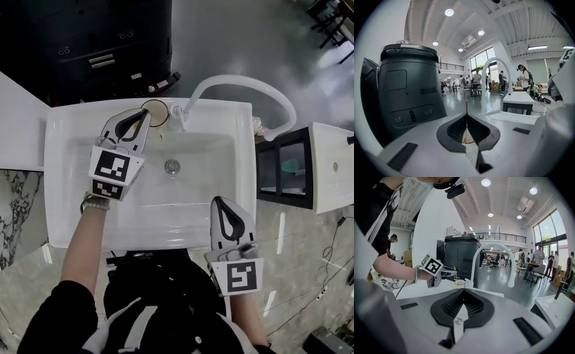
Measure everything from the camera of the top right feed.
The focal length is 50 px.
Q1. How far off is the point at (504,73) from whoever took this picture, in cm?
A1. approximately 338 cm

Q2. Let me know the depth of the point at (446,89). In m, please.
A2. approximately 4.81 m

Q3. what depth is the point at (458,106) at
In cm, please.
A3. approximately 196 cm

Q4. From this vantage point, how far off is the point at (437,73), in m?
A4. approximately 0.42 m

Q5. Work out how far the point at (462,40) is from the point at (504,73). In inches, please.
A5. approximately 186 in

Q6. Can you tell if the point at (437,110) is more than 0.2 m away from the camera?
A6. yes

